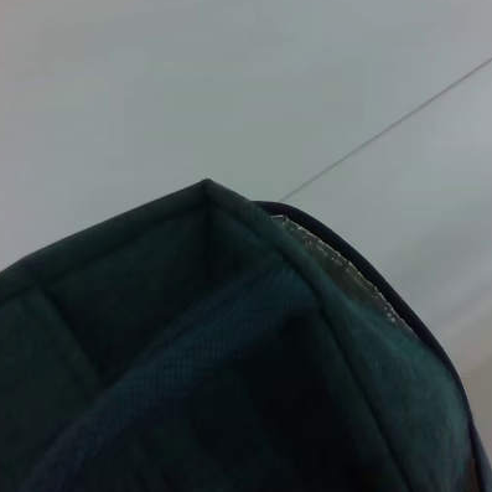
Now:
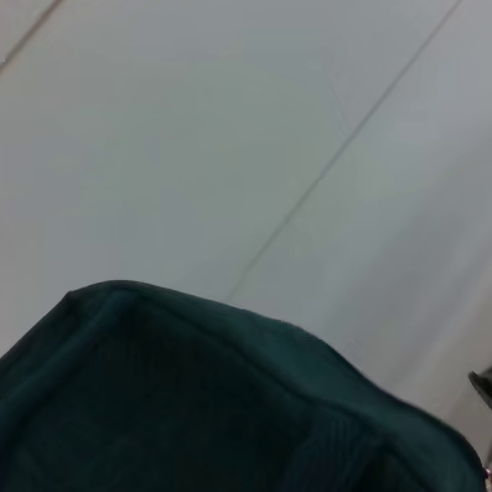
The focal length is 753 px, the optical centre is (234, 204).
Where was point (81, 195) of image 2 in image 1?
[151, 53]
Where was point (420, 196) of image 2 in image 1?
[479, 186]
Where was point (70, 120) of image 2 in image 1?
out of view
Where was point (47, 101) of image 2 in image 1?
out of view
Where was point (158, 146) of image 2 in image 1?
[249, 29]
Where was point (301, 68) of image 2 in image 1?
[426, 0]
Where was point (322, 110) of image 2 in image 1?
[427, 56]
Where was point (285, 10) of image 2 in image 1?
out of view
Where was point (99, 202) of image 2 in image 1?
[167, 69]
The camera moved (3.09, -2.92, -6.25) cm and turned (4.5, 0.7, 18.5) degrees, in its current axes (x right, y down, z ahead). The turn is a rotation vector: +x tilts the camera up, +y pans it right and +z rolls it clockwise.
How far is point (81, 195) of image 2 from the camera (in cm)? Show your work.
In image 1: (151, 53)
Lens distortion: small
Without the rotation = (151, 53) rotated by (-4.5, -0.7, -18.5) degrees = (109, 148)
Parallax in y = 148 - 195 = -47 px
Pixels from centre = 148 - 204 = -56 px
Depth = (focal length * move down - pixels from centre * move ahead) / parallax = (753 * (-2.92) - (-56) * (-6.25)) / (-47) = (-2198.76 - 350) / (-47) = -2548.76 / (-47) = 54.2 cm
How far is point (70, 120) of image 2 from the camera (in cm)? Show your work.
In image 1: out of view, so can't triangulate
Estimated depth ≈ 50.3 cm
